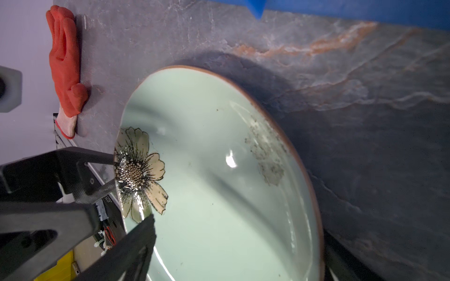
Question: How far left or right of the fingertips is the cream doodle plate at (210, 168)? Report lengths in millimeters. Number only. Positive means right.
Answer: -12

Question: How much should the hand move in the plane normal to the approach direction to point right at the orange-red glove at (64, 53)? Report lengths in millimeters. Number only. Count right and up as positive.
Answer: -265, 83

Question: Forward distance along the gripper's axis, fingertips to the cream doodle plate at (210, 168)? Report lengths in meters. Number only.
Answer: 0.036

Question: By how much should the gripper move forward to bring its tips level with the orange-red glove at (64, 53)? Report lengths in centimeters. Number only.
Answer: 23.0

